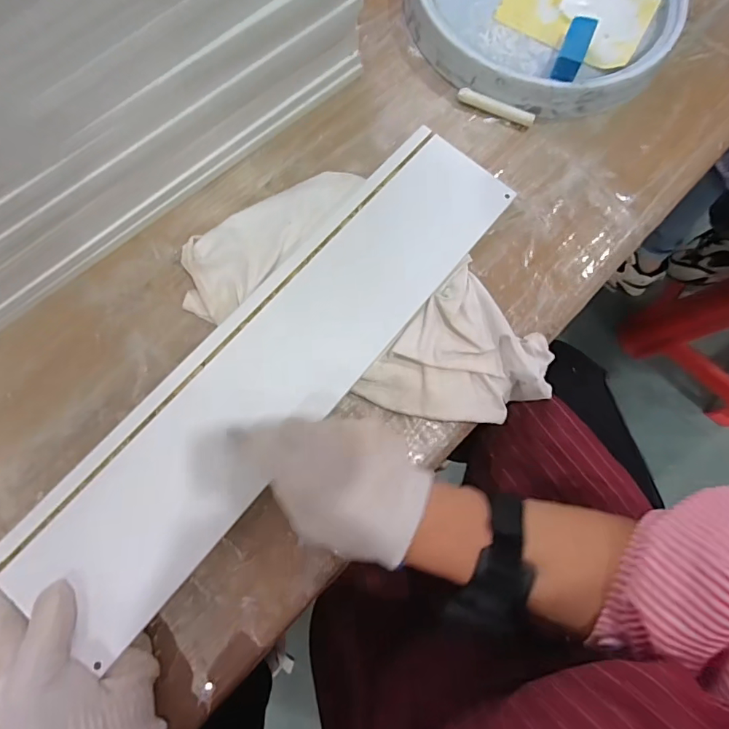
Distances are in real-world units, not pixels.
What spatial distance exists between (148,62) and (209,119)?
0.074m

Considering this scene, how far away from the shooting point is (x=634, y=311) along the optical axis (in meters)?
1.302

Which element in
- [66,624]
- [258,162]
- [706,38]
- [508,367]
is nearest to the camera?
[66,624]

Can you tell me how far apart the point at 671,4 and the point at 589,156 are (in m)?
0.211

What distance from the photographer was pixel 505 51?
0.474 m

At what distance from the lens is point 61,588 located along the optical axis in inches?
12.82

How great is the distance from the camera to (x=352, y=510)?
0.319 m

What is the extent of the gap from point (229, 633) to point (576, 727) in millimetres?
245

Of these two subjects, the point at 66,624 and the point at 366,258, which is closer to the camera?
the point at 66,624

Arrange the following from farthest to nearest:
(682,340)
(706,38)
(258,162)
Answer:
1. (682,340)
2. (706,38)
3. (258,162)

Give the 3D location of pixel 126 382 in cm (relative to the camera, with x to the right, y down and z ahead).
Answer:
(-20.8, 1.5, 40.9)

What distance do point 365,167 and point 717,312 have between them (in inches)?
44.19

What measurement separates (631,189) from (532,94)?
141mm

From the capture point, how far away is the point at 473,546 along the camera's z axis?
31.3 cm

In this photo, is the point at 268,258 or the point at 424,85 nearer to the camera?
the point at 268,258

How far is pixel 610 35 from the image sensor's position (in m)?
0.485

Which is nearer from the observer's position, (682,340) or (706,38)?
(706,38)

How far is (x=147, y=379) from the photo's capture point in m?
0.410

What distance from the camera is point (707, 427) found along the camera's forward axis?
1.301 meters

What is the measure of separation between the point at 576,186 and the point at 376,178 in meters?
0.206

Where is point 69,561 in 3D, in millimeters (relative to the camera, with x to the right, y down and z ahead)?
(-211, 139, 342)

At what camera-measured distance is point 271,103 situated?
17.00 inches

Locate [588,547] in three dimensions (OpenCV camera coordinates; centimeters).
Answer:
(14.0, 11.3, 30.2)
